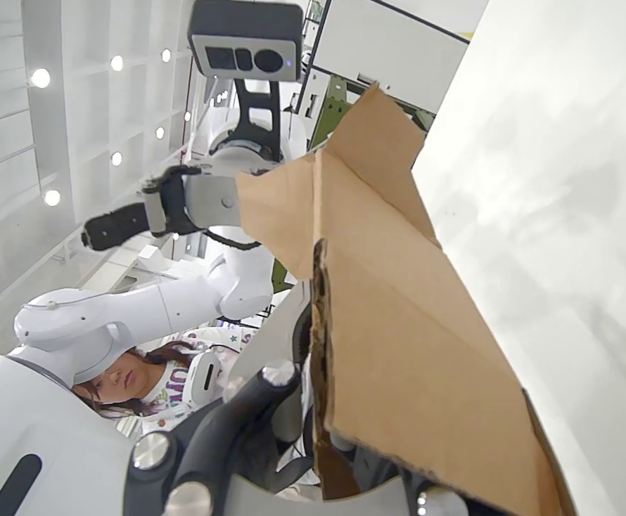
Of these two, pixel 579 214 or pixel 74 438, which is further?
pixel 74 438

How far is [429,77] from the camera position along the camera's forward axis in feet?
4.421

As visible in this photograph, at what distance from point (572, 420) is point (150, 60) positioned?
6639mm

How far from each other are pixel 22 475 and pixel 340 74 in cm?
154.9

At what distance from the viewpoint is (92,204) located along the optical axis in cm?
516.8

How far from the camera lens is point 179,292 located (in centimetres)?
54.7

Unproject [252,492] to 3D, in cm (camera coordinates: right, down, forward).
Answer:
(-1.2, 4.4, 6.0)

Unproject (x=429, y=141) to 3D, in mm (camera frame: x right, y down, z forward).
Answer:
(191, -193, 542)

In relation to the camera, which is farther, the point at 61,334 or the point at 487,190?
the point at 61,334

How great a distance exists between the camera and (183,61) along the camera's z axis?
6.008 m

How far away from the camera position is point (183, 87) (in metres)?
6.218

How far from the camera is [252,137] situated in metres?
0.289

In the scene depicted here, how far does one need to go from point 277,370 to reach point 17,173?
5584 millimetres

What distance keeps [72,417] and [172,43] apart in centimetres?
676.9

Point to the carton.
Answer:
(397,343)

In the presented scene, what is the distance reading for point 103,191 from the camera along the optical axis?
5296 mm

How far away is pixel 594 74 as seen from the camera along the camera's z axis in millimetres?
249

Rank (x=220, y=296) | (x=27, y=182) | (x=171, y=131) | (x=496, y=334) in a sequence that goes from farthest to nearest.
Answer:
(x=171, y=131), (x=27, y=182), (x=220, y=296), (x=496, y=334)
